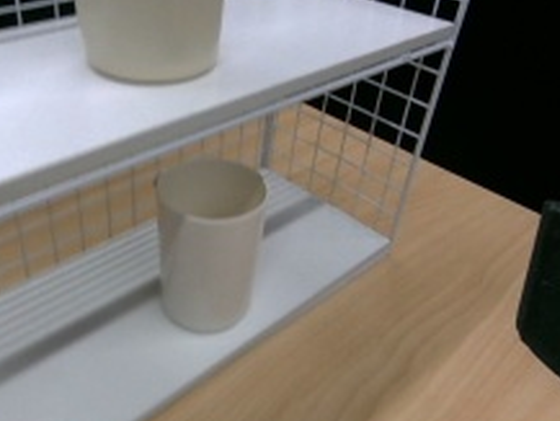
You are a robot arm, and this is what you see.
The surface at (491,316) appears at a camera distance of 18.4 inches.
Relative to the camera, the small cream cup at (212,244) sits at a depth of 13.2 inches.
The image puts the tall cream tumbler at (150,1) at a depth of 9.5 inches.
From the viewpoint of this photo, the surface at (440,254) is 20.7 inches away.
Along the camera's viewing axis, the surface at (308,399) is 14.8 inches out.
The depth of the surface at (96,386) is 13.4 inches.
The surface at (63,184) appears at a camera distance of 8.6 inches.
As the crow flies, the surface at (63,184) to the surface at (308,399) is 9.2 inches.
